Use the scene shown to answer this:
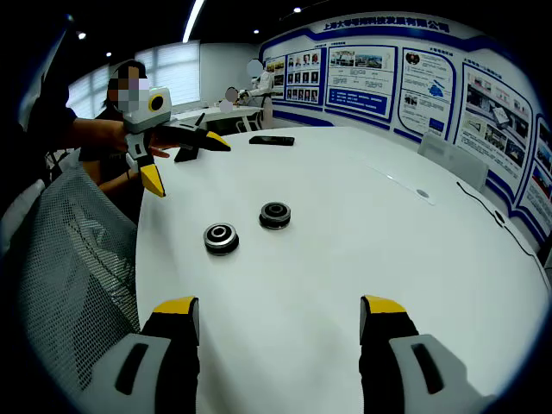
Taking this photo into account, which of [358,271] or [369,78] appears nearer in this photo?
[358,271]

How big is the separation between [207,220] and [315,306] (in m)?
0.192

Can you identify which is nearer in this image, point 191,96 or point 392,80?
point 392,80

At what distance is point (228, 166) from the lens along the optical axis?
16.56 inches

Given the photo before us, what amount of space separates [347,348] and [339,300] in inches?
2.07

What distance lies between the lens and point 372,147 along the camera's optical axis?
673 mm

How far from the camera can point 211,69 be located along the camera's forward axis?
2871mm

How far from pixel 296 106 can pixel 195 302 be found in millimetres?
3413

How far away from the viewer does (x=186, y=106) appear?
303.9cm

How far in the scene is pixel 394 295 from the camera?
163 millimetres

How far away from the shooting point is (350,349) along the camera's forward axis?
4.76 inches

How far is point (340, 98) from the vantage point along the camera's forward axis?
2101 mm

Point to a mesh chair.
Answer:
(59,285)

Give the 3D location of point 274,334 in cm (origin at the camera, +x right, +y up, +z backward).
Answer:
(-0.4, -10.7, -13.7)

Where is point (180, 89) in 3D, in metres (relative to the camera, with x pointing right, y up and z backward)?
(-2.106, 2.654, -2.791)

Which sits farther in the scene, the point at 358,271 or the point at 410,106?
the point at 410,106

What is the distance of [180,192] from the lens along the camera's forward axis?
0.322 metres

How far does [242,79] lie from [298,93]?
65.51 inches
